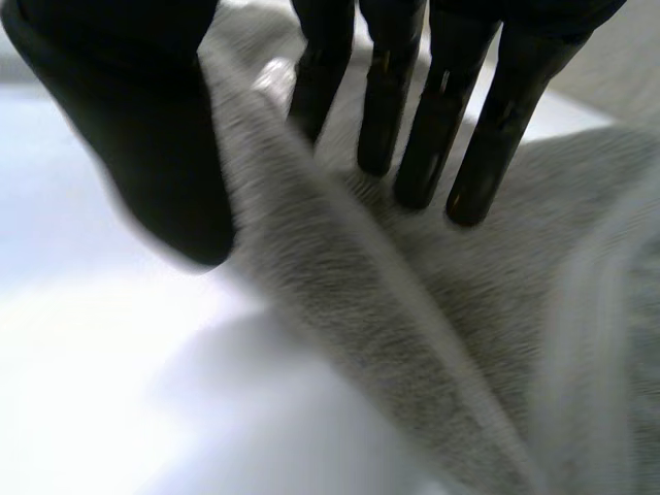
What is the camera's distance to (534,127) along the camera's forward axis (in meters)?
0.489

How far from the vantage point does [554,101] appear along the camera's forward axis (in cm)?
55.6

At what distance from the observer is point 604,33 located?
0.515 m
